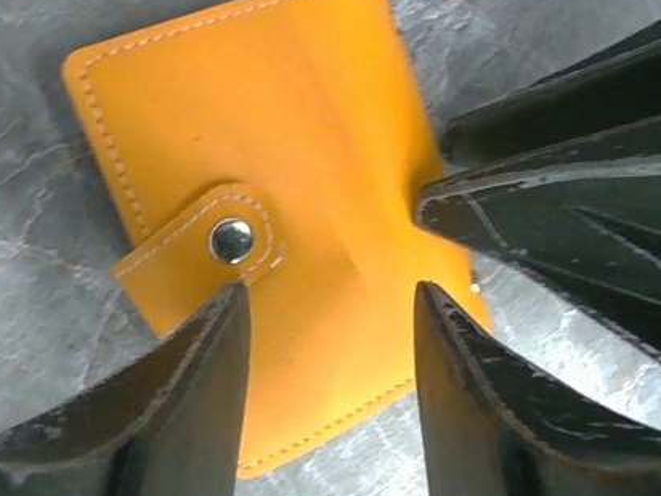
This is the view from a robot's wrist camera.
Give the depth of point (133, 74) relative to the camera.
(A) 8.3 centimeters (B) 14.1 centimeters (C) 4.9 centimeters (D) 23.8 centimeters
B
Estimate the extra distance from the camera to point (356, 164) compared with point (109, 106).
2.5 centimeters
I want to know how far point (133, 74) is from point (621, 204).
(A) 5.6 centimeters (B) 10.4 centimeters (C) 19.5 centimeters
B
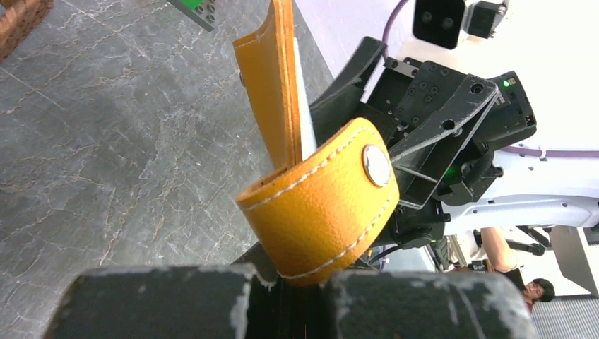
Give the depth of point (397, 36) relative to the camera.
(A) 32.7 centimeters (B) 62.5 centimeters
B
Estimate the extra distance from the camera to point (167, 83) compared with point (59, 233).
(A) 6.3 centimeters (B) 10.0 centimeters (C) 15.9 centimeters (D) 3.9 centimeters
B
I want to know how far point (583, 121) is from point (67, 67).
(A) 84.5 centimeters (B) 46.4 centimeters
A
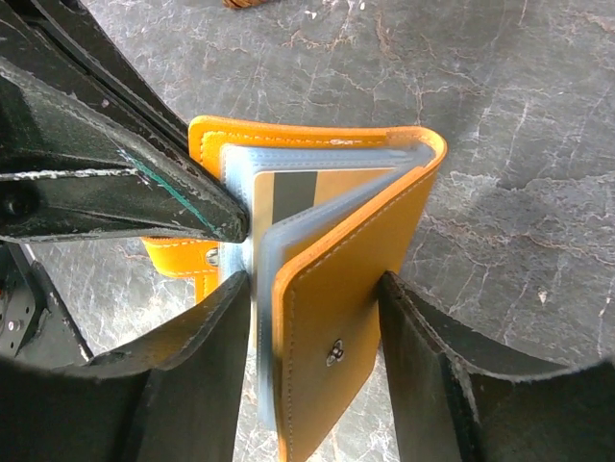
Give the depth of point (328, 56) relative to the camera.
(A) 3.7 centimeters (B) 12.3 centimeters (C) 6.7 centimeters (D) 22.4 centimeters
D
Estimate the extra distance from the camera to point (394, 111) compared with point (183, 431).
(A) 52.6 centimeters (B) 25.8 centimeters (C) 6.2 centimeters (D) 12.6 centimeters
D
I want to know how far point (183, 431) is from point (252, 167).
(A) 6.9 centimeters (B) 4.8 centimeters (C) 10.0 centimeters (D) 3.3 centimeters
A
